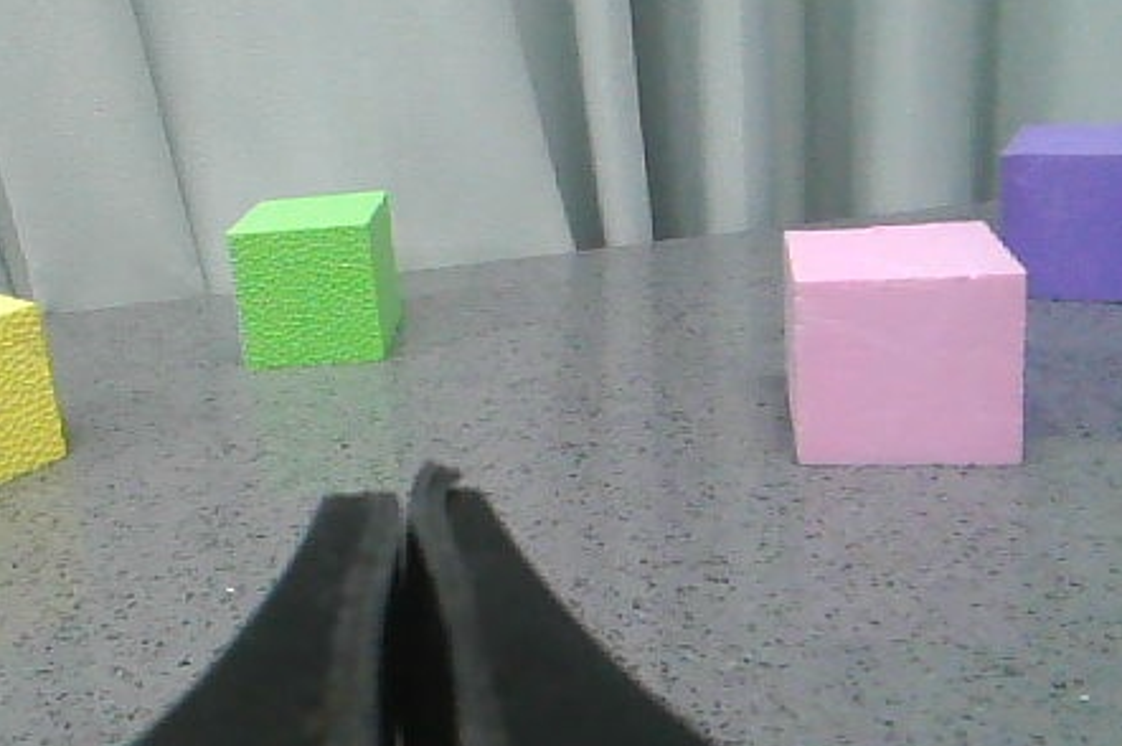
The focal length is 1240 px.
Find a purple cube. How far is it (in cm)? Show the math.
Pixel: (1090, 189)
Edge pixels: (1091, 125), (1091, 300)
Size in pixels = 300 − 125 = 175 px
Physical size ≈ 7.2 cm
Distance = focal length × physical size ÷ size in pixels = 1240 × 7.2 ÷ 175 = 51.0 cm
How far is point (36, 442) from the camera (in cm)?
44.8
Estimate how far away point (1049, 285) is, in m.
0.50
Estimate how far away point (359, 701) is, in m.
0.08
